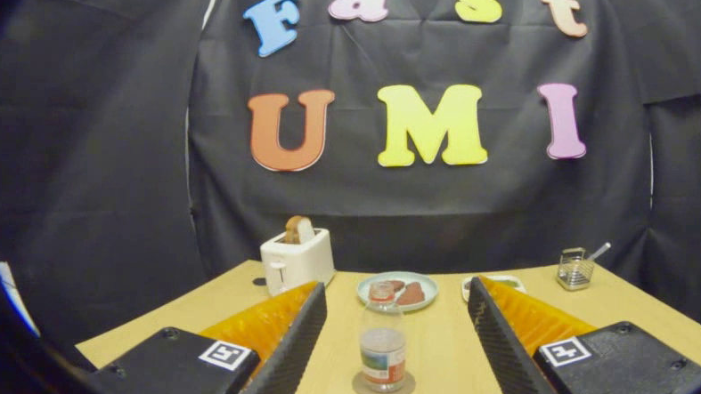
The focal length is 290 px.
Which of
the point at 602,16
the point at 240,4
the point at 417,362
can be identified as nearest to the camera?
the point at 417,362

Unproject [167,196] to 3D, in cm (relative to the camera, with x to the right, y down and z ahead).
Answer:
(-70.1, 1.4, 95.8)

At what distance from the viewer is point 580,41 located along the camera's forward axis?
0.711 m

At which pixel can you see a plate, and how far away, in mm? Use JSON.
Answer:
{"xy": [422, 282], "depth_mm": 718}

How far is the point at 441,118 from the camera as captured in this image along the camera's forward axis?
0.865 m

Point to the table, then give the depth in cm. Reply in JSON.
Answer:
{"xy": [440, 374], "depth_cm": 37.2}

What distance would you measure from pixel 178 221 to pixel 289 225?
0.579m

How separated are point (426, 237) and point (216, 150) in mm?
834

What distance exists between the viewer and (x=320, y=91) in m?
0.945

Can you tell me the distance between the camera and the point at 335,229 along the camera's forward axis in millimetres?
942

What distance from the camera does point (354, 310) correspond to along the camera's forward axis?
0.626 meters

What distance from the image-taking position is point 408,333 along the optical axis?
1.684ft

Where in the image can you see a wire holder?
(575, 269)

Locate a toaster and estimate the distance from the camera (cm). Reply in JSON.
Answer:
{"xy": [297, 259], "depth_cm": 65.4}

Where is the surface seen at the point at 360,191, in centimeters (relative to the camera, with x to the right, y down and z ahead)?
(3.0, -1.9, 92.2)

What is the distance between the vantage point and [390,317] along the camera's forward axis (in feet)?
1.042

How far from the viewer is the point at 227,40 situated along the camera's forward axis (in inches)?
39.95

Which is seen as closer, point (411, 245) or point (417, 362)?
point (417, 362)

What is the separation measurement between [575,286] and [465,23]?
1.056 meters

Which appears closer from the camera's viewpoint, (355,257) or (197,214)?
(355,257)

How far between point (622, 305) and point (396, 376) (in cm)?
52.3
